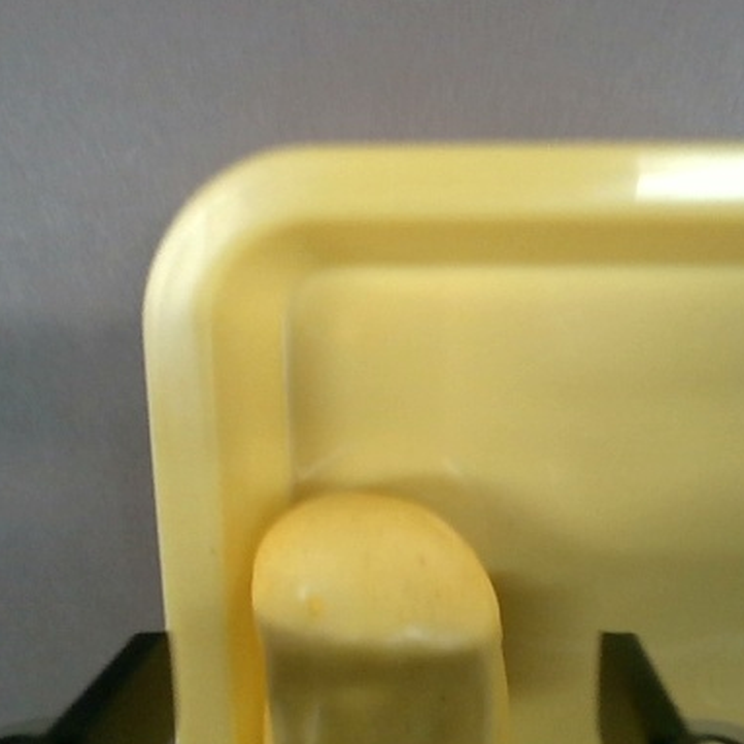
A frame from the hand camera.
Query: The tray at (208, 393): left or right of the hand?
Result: Left.
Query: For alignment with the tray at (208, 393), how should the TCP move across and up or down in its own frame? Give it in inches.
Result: Left: 1.7 in, up: 2.5 in.
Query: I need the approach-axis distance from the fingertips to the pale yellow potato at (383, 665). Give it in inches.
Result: 0.2 in.
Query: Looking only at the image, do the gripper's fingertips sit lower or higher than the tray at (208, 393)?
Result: Lower.
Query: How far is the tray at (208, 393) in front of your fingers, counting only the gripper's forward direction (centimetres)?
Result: 2.0 cm.
